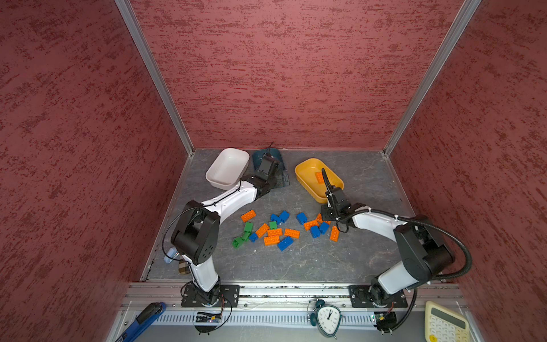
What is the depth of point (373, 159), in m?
1.20
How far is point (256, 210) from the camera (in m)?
0.99
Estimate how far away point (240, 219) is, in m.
0.95
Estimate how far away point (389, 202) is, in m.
1.02
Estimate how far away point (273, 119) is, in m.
1.09
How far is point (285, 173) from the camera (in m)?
0.85
